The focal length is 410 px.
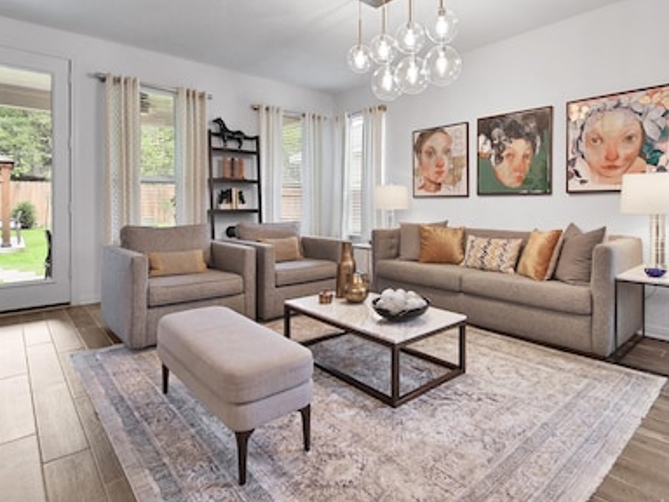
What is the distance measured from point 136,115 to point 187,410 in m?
3.50

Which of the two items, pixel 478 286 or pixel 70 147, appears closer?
pixel 478 286

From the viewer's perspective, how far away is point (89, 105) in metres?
4.58

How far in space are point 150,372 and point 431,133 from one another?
11.6 feet

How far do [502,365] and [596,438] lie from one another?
834 millimetres

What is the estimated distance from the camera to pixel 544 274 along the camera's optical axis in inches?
117

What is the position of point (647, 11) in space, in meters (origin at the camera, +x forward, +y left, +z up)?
(2.69, -2.46, 1.89)

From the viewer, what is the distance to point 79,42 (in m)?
4.44

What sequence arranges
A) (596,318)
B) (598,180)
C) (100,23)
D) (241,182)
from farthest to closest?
1. (241,182)
2. (100,23)
3. (598,180)
4. (596,318)

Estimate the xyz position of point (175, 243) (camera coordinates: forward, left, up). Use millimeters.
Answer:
(3972, 1334, 102)

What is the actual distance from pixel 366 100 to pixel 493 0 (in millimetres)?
2647

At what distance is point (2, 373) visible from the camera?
301 centimetres

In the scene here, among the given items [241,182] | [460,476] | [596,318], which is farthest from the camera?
[241,182]

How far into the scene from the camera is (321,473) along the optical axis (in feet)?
5.67

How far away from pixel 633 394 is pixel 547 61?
290 centimetres

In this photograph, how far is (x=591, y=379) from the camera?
2.30 metres

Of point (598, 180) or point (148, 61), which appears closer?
point (598, 180)

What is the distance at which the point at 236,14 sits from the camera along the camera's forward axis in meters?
3.64

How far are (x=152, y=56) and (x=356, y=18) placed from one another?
8.21 ft

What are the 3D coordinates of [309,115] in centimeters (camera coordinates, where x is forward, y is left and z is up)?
(588, 29, 195)

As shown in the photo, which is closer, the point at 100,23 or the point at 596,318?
the point at 596,318

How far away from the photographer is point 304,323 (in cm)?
368

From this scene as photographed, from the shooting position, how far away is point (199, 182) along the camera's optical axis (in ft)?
16.7
